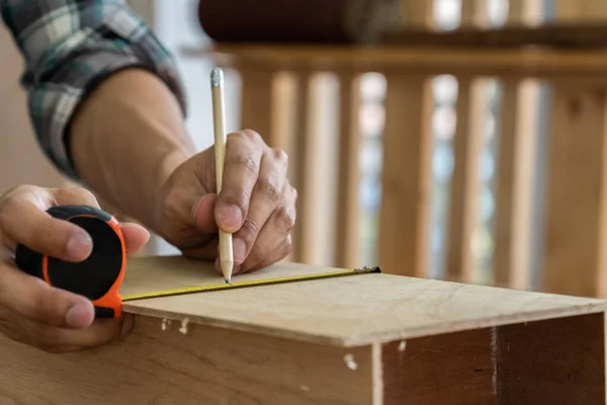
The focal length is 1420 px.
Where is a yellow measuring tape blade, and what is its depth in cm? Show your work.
Position in the image: (248, 285)
Opposite edges: (122, 299), (379, 268)
Apparent size = √((379 - 122)² + (299 - 268)²) = 259 px
Real size ≈ 16.1 cm
Depth = focal length · real size / apparent size = 1420 · 16.1 / 259 = 88.3 cm
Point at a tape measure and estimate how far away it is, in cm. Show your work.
Position in the image: (112, 266)
Opposite edges: (15, 254), (379, 269)
Apparent size = √((379 - 15)² + (269 - 254)²) = 364 px
Real size ≈ 21.4 cm
Depth = focal length · real size / apparent size = 1420 · 21.4 / 364 = 83.5 cm
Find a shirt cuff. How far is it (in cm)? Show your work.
Position in the image: (75, 92)
Opposite edges: (34, 127), (166, 56)
Apparent size = √((166 - 34)² + (127 - 56)²) = 150 px
Real size ≈ 12.9 cm
Depth = focal length · real size / apparent size = 1420 · 12.9 / 150 = 122.1 cm
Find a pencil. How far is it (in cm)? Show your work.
Position in the image: (219, 163)
Opposite edges: (217, 70), (227, 282)
Apparent size = √((227 - 217)² + (282 - 70)²) = 212 px
Real size ≈ 14.3 cm
Depth = focal length · real size / apparent size = 1420 · 14.3 / 212 = 95.8 cm
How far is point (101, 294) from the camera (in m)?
0.84
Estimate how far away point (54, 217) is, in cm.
83.0
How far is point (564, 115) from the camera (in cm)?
167.3
